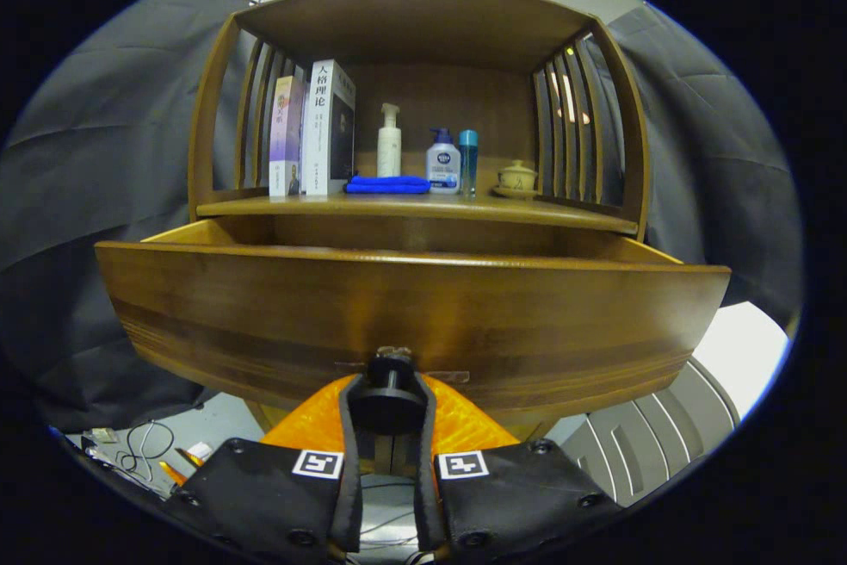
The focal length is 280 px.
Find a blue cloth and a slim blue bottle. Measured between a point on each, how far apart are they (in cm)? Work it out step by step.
Blue cloth: at (405, 184), depth ≈ 42.6 cm
Slim blue bottle: at (466, 139), depth ≈ 44.4 cm
Difference in the image plane ≈ 15.7 cm
Depth difference = 44.4 − 42.6 = 1.8 cm
Straight-line distance = √(difference in the image plane² + depth difference²) = √(15.7² + 1.8²) = 15.8 cm
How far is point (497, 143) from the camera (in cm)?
53.0
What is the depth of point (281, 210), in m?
0.276
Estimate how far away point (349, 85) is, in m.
0.424
